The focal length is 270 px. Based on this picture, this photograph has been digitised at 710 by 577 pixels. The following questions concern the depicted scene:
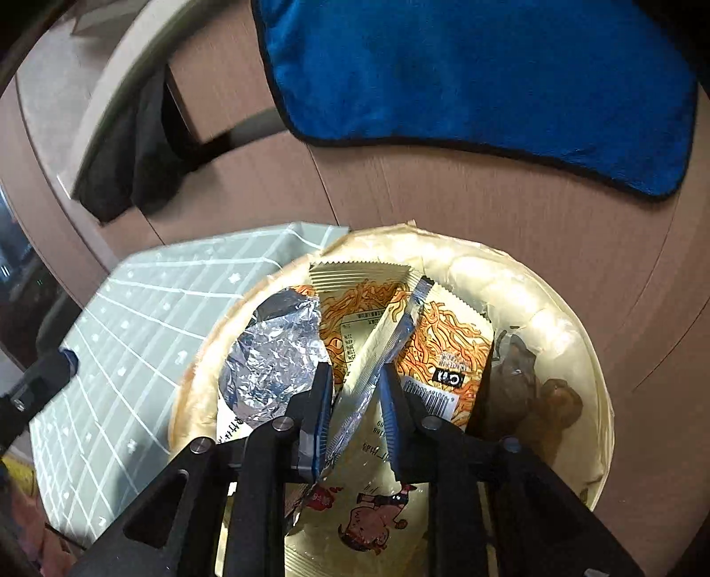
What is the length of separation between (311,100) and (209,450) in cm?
23.2

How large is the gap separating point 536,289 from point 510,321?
2.4 cm

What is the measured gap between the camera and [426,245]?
173mm

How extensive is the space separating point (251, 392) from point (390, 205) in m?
0.198

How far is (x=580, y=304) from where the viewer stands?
0.733ft

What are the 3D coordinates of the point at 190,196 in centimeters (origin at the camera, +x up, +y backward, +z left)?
(15.2, -32.6, 23.7)

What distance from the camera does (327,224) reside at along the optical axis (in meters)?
0.287

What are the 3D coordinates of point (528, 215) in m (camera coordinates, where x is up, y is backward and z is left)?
(0.072, -0.189, -0.149)

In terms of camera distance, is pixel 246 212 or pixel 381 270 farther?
pixel 246 212

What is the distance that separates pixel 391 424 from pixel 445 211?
0.197 m

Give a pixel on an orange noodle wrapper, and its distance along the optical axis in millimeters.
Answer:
(447, 336), 120 millimeters

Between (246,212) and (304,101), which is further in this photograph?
(246,212)

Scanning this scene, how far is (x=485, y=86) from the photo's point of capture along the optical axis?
0.125 m

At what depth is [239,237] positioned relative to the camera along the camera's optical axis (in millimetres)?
323

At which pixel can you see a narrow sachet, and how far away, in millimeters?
(377, 351), 119 millimeters

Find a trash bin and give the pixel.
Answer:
(590, 355)

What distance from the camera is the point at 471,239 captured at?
0.231m

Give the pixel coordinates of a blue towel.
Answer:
(488, 74)

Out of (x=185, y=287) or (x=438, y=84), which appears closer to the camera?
(x=438, y=84)

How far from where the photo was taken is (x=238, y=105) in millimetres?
201

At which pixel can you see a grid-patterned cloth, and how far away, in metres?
(147, 329), 0.257 metres

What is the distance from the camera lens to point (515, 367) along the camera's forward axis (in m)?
0.135
